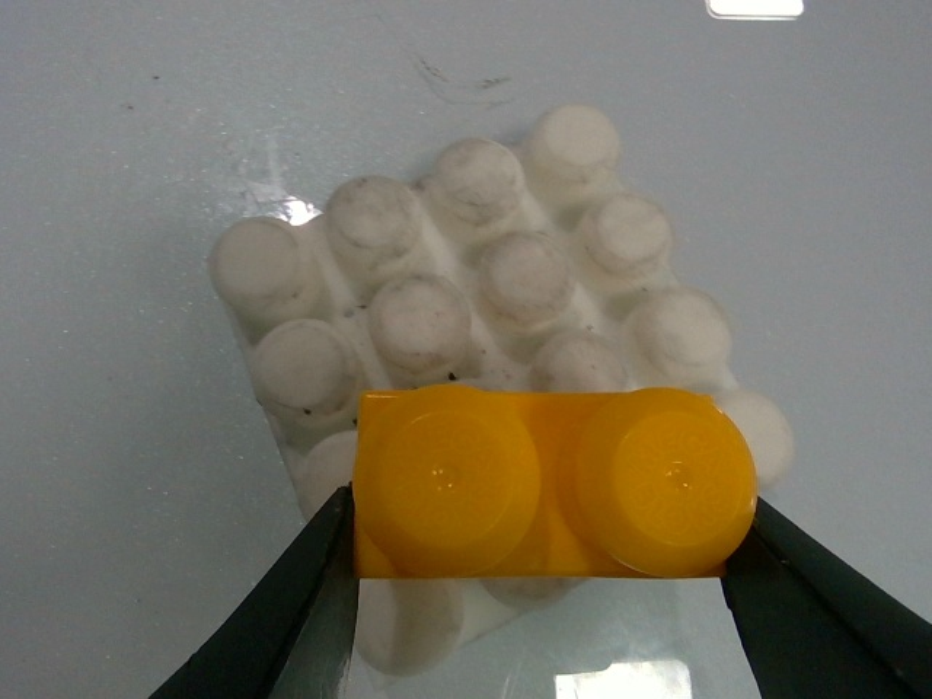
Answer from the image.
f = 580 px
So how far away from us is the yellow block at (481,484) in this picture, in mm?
About 82 millimeters

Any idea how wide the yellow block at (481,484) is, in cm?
About 2.8 centimeters

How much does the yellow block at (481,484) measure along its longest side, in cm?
About 5.8 centimeters

